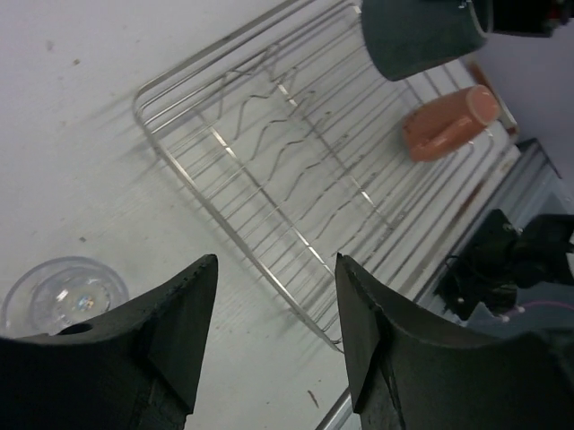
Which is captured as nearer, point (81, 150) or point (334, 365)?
point (81, 150)

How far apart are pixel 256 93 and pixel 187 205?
172 millimetres

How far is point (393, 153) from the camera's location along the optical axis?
0.53m

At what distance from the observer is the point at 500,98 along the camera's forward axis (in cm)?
66.5

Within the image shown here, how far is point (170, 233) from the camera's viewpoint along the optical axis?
38.4 cm

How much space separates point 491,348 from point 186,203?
0.38m

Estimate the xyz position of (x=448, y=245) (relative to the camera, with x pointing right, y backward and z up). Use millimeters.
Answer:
(249, -554, -43)

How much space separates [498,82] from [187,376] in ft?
2.46

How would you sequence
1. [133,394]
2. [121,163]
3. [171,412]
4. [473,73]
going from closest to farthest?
1. [133,394]
2. [171,412]
3. [121,163]
4. [473,73]

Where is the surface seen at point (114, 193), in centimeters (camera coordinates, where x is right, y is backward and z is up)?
(-18.8, -36.6, 2.6)

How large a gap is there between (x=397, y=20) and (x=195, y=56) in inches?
9.77

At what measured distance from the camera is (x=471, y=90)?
431 millimetres

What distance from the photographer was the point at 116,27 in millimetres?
390

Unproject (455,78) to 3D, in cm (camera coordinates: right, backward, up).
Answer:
(28.8, -61.4, 24.7)

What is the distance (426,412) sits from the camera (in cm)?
6.0

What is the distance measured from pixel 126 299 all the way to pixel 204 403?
0.14m

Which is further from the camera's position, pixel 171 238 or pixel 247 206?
pixel 247 206

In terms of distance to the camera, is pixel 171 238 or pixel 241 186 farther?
pixel 241 186

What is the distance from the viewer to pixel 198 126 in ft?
1.35

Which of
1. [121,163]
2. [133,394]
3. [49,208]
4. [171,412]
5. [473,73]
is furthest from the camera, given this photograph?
[473,73]

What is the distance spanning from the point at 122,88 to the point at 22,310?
24.6cm

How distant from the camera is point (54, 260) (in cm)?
33.6

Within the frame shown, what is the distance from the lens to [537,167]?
26.43 inches
